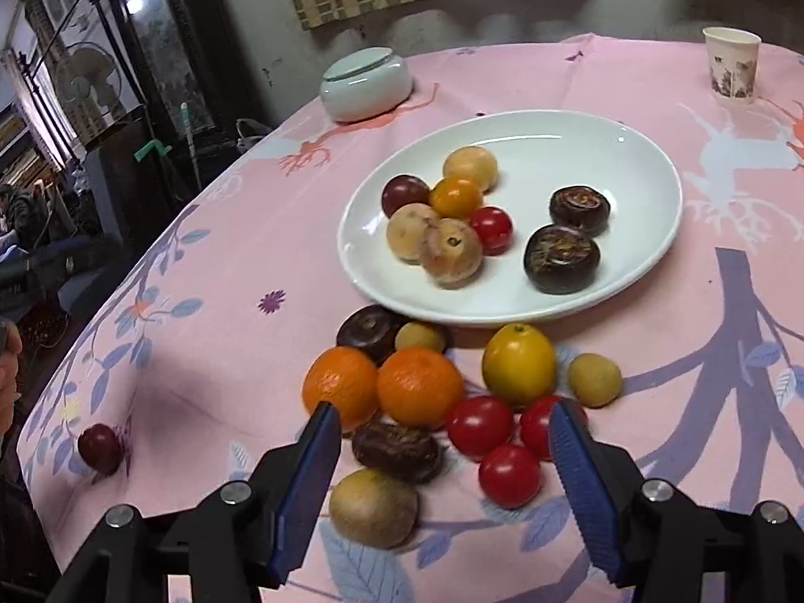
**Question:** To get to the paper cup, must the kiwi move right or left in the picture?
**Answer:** right

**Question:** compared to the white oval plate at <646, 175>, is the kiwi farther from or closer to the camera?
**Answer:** closer

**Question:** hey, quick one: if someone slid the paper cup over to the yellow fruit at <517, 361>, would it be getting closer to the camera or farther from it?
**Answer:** closer

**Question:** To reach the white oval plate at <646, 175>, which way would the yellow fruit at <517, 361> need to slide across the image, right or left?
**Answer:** right

